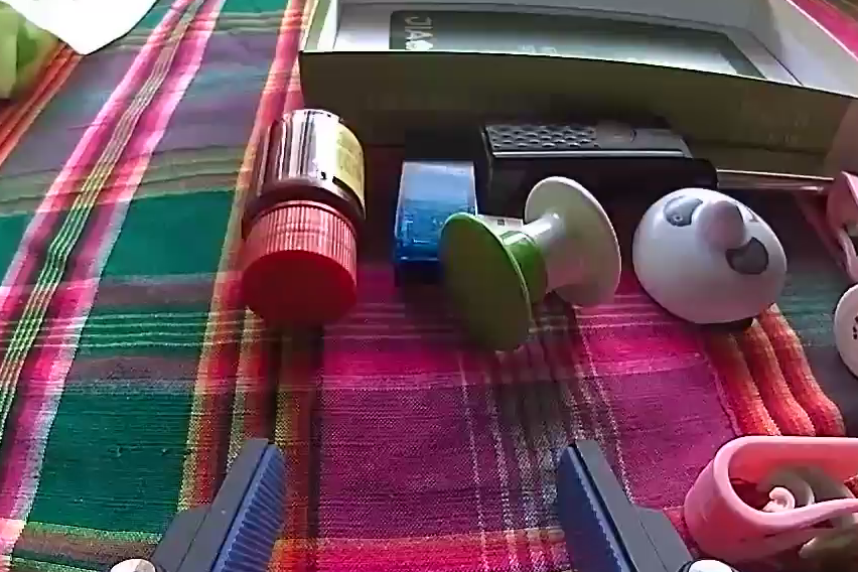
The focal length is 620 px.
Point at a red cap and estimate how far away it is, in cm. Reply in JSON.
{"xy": [300, 280], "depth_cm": 13.9}
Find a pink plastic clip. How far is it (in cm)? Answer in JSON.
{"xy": [770, 493], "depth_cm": 10.5}
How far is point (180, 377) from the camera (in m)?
0.14
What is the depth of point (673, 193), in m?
0.17
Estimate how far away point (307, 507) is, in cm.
12.0
